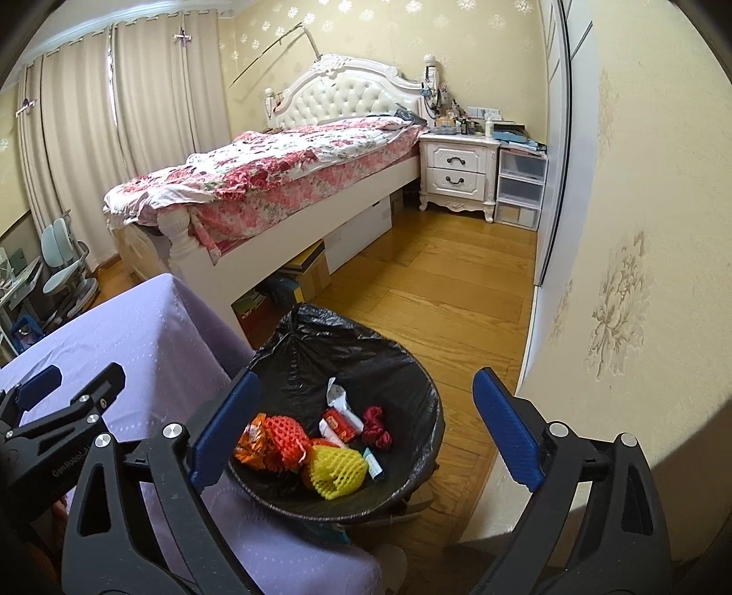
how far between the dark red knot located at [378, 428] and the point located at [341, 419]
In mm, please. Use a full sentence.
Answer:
Going straight from the dark red knot located at [378, 428] to the point located at [341, 419] covers 51 millimeters.
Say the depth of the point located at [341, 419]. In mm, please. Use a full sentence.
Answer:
The point located at [341, 419] appears at a camera distance of 341 millimeters.
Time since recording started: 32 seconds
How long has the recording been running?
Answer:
32 seconds.
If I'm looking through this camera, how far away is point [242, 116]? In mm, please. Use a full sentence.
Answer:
Point [242, 116] is at a depth of 2681 millimeters.
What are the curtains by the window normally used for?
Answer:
Blocking light and giving privacy.
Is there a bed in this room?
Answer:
Yes, there is.
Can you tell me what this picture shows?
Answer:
A bedroom with a floral-covered bed and wooden floor, seen past a gripper held over a black-lined bin with some colourful rubbish in it.
